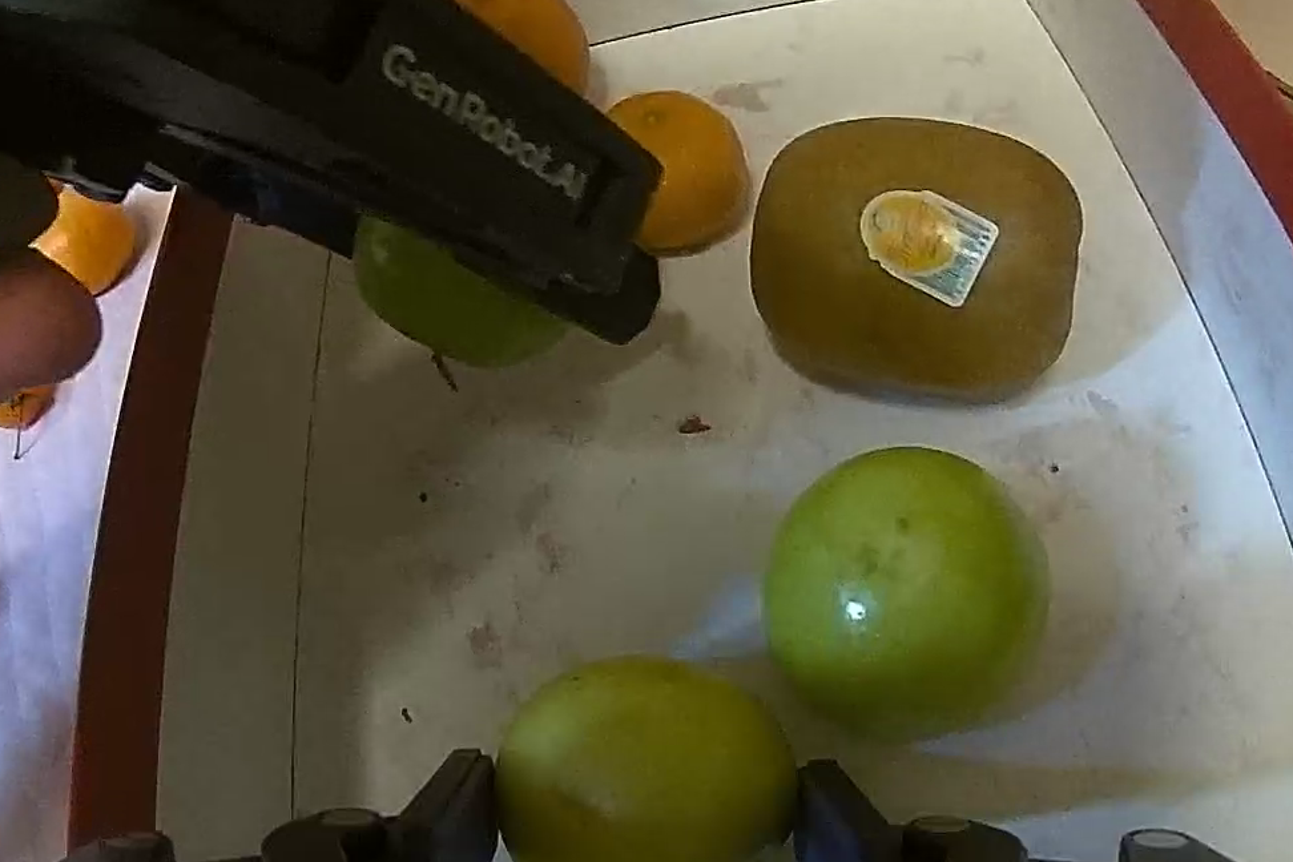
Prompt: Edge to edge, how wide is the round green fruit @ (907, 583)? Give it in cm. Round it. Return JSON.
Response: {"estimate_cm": 4}

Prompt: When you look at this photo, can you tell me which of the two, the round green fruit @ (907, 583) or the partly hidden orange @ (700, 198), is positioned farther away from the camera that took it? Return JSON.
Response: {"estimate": "partly hidden orange"}

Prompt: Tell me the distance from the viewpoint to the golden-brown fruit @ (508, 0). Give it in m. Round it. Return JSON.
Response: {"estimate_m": 0.22}

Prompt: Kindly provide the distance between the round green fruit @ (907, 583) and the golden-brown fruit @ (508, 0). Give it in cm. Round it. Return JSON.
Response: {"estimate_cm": 17}

